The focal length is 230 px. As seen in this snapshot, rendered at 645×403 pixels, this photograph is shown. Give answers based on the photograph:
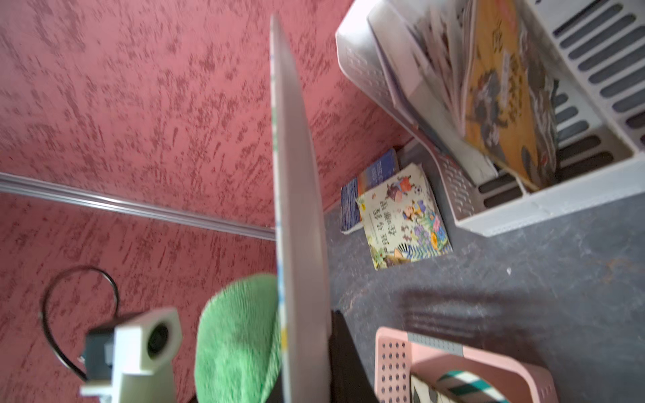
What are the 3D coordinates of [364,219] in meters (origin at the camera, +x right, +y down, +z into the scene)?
(0.115, 0.051, 0.557)

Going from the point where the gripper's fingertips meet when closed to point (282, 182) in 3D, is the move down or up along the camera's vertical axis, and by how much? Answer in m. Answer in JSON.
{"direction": "up", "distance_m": 0.054}

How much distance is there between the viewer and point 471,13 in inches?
7.60

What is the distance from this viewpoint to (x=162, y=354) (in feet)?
0.515

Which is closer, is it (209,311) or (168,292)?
(209,311)

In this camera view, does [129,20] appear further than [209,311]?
Yes

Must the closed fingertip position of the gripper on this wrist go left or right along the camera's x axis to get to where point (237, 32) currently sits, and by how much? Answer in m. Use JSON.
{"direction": "left", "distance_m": 0.123}

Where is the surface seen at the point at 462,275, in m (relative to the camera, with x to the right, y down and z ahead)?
(0.236, 0.119, 0.370)

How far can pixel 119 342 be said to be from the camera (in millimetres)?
142

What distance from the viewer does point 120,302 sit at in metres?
0.618

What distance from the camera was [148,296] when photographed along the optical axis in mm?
655

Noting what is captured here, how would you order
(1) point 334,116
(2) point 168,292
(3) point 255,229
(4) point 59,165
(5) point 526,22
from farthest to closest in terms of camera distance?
(3) point 255,229 > (2) point 168,292 > (4) point 59,165 > (1) point 334,116 > (5) point 526,22

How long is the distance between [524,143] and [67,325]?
3.118ft

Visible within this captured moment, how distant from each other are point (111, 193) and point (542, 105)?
3.240ft

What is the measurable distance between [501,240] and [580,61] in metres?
0.243

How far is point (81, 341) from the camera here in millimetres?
551

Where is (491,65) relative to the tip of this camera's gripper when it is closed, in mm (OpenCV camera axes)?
(156, -162, 110)

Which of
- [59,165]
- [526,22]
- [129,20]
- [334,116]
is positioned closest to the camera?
[526,22]

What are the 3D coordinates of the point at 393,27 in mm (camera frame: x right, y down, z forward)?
(87, -183, 260)

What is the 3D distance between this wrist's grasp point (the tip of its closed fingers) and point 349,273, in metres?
0.537

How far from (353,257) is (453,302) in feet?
0.872

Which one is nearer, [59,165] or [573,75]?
[573,75]

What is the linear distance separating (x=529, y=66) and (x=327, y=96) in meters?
0.294

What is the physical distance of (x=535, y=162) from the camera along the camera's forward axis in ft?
0.819

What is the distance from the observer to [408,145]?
549 millimetres

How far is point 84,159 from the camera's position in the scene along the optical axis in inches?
21.70

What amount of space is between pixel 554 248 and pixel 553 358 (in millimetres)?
121
